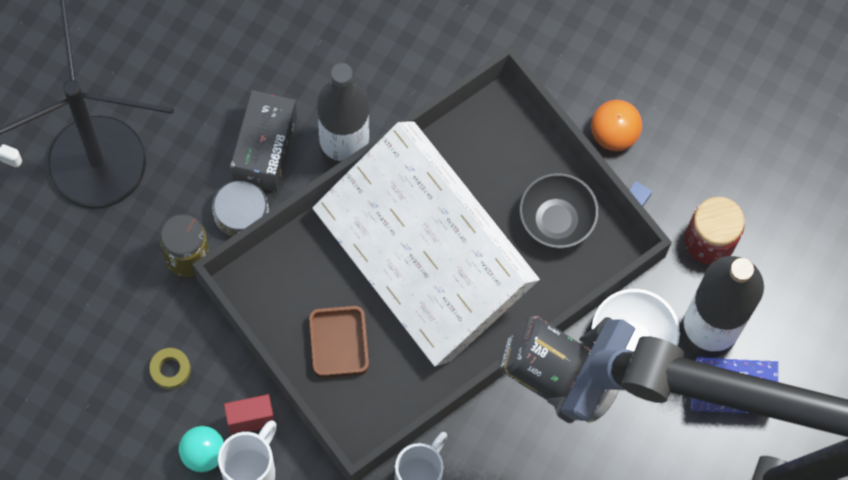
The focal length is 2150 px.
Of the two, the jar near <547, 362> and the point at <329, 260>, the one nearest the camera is the jar near <547, 362>.
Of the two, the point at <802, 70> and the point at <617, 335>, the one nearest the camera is the point at <617, 335>.
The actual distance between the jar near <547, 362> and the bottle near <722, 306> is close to 0.32 meters.
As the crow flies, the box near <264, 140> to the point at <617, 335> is 0.75 meters.
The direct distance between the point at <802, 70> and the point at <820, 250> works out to 0.30 meters.
